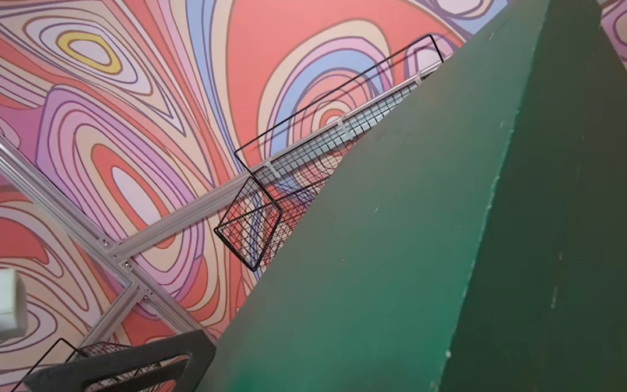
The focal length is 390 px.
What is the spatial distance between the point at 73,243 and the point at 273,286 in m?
0.778

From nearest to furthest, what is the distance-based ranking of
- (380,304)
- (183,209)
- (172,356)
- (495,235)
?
(495,235) < (380,304) < (172,356) < (183,209)

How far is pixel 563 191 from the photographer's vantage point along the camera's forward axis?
121 millimetres

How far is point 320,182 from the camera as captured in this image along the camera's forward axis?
730 mm

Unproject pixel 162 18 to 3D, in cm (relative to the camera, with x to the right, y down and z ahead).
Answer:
(-21.6, -24.4, 65.4)

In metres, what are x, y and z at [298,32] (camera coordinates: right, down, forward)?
(-0.016, -0.226, 0.616)

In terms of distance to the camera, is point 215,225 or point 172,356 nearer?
point 172,356

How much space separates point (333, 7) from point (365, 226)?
0.481 meters

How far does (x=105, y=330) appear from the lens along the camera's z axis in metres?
0.889

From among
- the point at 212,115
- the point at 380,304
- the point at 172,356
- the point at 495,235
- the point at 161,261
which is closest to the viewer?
the point at 495,235

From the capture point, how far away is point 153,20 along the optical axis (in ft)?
2.160

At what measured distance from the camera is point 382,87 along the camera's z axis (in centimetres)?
61.9

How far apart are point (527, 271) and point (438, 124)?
102 millimetres

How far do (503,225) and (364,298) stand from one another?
0.054 m

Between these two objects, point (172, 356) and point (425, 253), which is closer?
point (425, 253)

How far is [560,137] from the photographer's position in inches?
5.17

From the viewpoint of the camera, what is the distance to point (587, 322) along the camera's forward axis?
0.105 meters

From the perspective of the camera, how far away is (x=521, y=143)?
4.64 inches

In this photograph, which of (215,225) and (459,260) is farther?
(215,225)

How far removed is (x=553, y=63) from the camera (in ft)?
0.479

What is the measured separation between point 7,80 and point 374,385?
893mm

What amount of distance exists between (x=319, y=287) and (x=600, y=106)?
149mm

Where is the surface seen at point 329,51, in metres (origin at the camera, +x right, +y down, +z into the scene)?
(0.029, -0.203, 0.617)
